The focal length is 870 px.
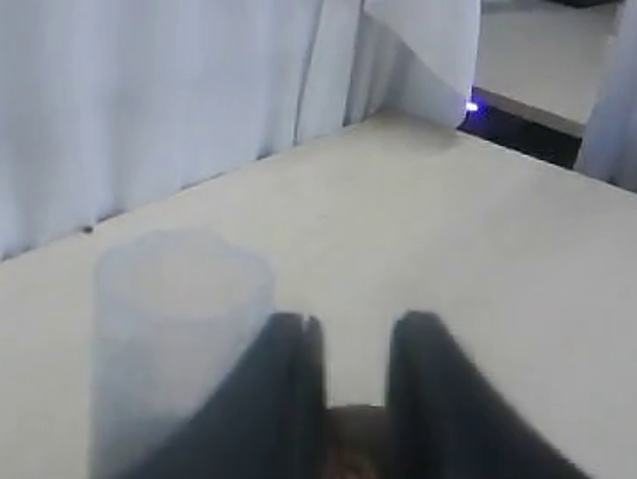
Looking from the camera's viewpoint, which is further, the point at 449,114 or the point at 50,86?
the point at 449,114

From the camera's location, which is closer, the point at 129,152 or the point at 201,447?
the point at 201,447

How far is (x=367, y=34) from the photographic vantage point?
1.07 meters

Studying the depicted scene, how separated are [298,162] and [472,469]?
92.4 centimetres

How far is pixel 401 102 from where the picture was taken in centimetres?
118.1

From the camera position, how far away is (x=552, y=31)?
2.06m

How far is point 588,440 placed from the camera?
0.62m

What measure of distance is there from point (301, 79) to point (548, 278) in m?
0.36

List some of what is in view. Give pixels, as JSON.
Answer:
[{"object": "container", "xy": [175, 348]}]

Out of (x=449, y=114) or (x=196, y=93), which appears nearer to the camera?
(x=196, y=93)

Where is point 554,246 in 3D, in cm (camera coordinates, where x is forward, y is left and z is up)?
(89.7, -24.3, -0.7)

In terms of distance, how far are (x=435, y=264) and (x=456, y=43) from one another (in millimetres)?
365

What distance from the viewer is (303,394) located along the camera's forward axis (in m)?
0.10

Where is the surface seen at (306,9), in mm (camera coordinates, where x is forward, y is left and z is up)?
(922, 13, 245)

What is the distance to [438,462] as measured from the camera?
3.13 inches

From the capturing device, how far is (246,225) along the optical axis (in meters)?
0.84

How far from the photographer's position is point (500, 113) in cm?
156.3

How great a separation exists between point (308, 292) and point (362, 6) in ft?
1.41
